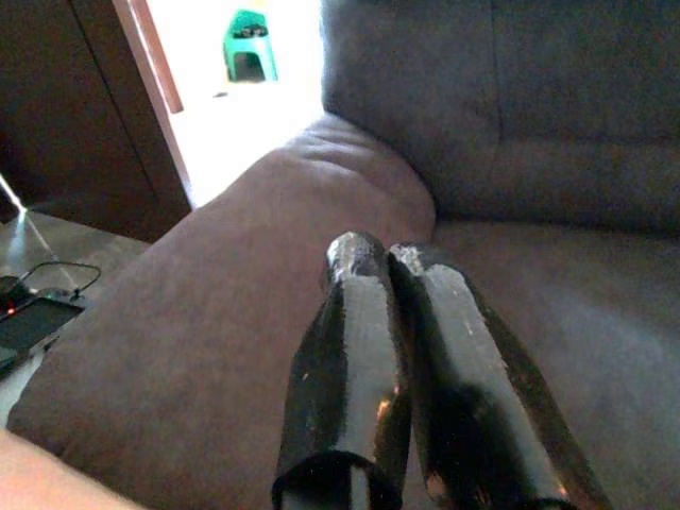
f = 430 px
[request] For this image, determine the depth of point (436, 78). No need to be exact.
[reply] Close to 59 centimetres.
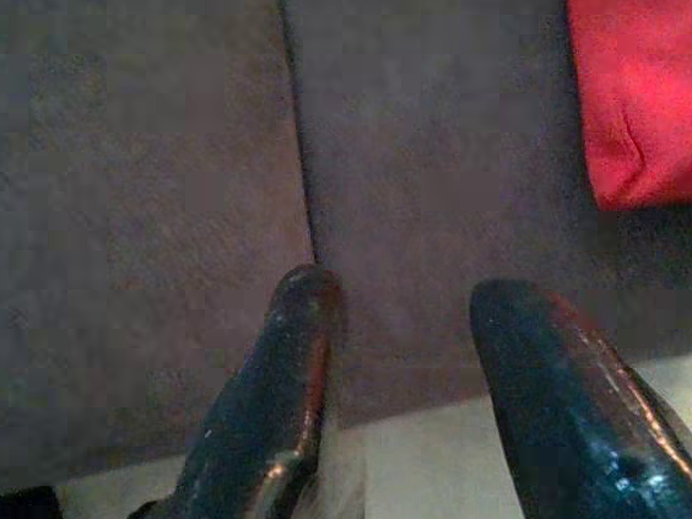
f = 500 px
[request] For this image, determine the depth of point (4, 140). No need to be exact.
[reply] Close to 20 centimetres.
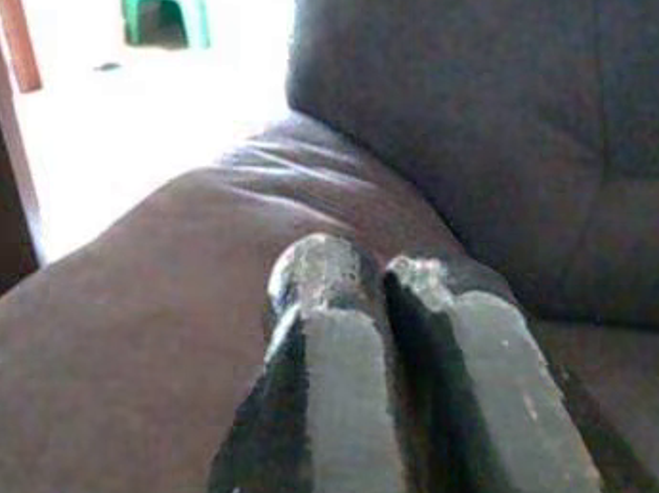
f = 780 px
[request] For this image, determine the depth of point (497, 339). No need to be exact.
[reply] Close to 7 centimetres.
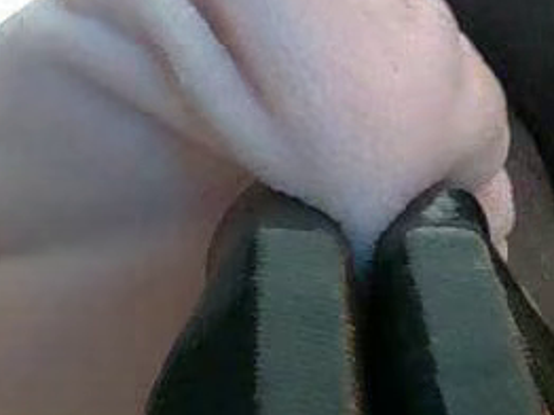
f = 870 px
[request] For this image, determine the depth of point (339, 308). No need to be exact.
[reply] Close to 7 centimetres.
